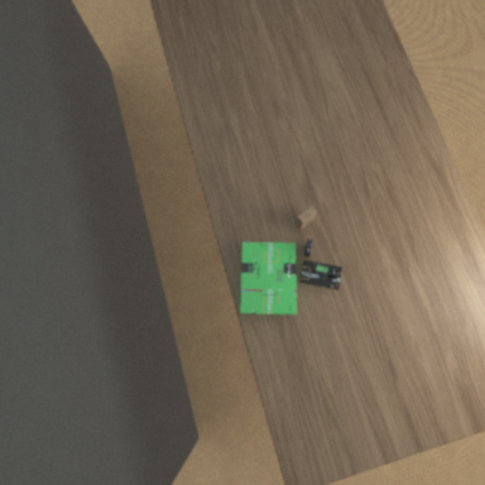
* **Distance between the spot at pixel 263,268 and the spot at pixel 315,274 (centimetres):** 11.2 cm
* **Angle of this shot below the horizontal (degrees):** 77°
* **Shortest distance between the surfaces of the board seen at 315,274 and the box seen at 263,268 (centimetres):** 1.1 cm
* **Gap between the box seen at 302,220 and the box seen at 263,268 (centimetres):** 3.8 cm
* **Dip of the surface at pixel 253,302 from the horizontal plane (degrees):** 0°
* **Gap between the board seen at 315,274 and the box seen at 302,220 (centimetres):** 6.9 cm
